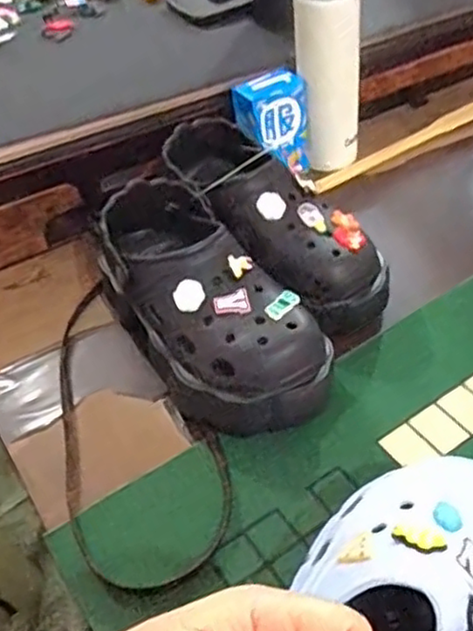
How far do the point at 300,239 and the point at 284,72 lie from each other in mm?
228

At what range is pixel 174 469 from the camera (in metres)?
0.51

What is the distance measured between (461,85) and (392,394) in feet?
1.76

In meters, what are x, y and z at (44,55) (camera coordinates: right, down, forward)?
(-0.206, -0.280, 0.764)

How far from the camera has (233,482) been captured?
49.4 centimetres

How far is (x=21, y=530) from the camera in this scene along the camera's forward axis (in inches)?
21.43

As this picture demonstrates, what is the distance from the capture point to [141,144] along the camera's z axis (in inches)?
27.15

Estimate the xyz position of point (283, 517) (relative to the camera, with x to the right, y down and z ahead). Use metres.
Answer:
(0.032, 0.139, 0.474)

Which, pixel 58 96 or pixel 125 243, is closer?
pixel 125 243

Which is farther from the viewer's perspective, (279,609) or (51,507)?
(51,507)

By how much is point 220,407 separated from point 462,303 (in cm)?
24.0

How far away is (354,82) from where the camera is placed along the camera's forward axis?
0.71 meters

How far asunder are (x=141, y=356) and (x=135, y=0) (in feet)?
1.56

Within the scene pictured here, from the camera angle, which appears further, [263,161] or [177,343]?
[263,161]

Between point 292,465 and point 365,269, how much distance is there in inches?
6.91

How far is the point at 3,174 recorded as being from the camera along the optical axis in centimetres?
64.3

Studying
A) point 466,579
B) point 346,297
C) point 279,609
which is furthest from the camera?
point 346,297

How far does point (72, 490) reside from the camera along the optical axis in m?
0.50

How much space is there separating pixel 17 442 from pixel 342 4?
0.48 m

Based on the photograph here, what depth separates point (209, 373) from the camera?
500mm

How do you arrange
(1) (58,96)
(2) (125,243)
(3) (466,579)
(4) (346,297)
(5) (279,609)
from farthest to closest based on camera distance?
(1) (58,96) → (2) (125,243) → (4) (346,297) → (3) (466,579) → (5) (279,609)

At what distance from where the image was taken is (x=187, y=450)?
514mm

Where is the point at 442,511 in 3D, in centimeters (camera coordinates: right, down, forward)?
(11.4, 10.9, 37.7)
